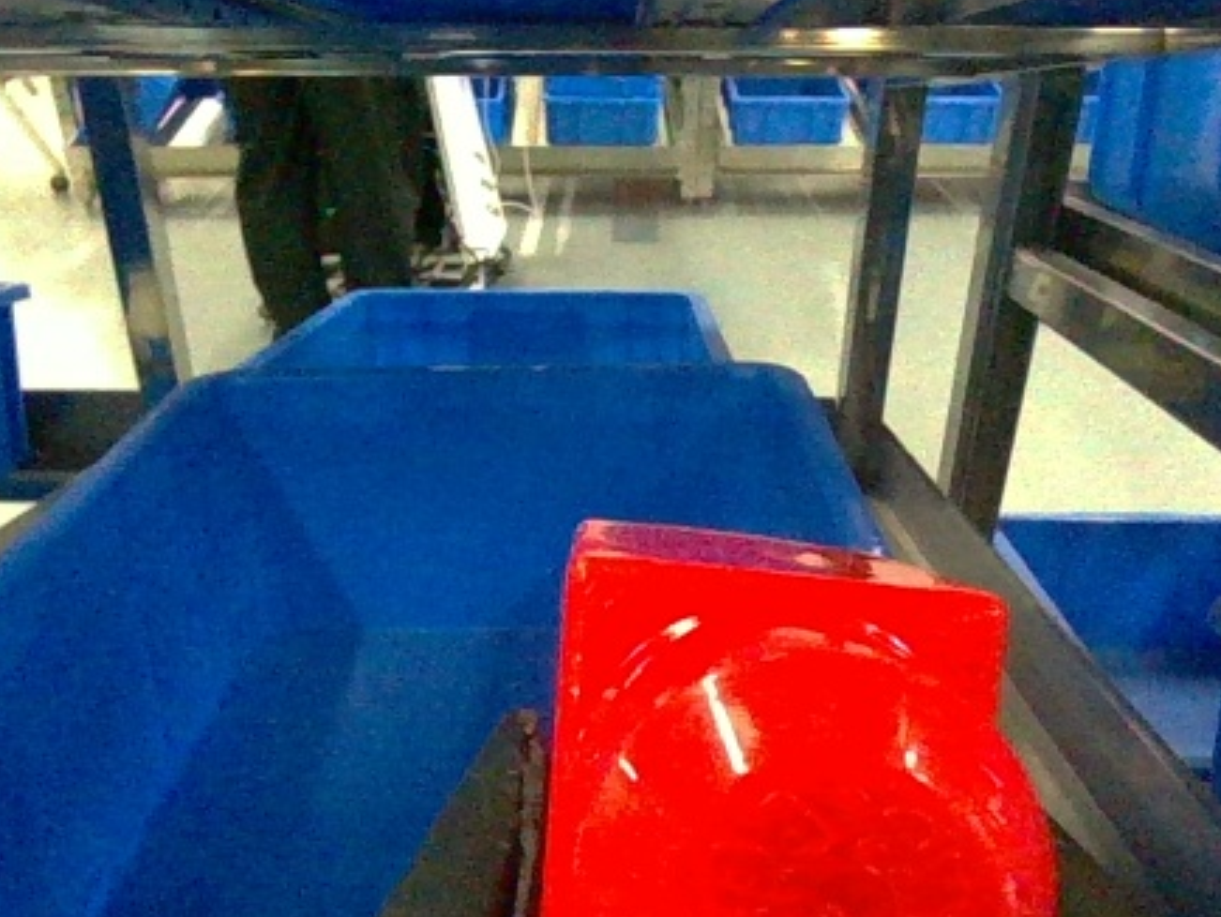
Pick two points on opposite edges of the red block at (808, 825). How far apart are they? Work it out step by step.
True size: about 3.1 cm
Edges: (546, 805), (1054, 844)
Apparent size = sqrt((1054 - 546)^2 + (844 - 805)^2) = 509 px
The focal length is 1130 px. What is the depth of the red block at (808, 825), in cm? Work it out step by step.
Distance from the camera = focal length * true size / apparent size = 1130 * 3.1 / 509 = 6.9 cm
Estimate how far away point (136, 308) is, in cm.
95.3
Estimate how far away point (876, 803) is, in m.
0.065
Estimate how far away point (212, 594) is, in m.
0.587
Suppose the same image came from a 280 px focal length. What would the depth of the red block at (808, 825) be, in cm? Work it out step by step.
Distance from the camera = focal length * true size / apparent size = 280 * 3.1 / 509 = 1.7 cm
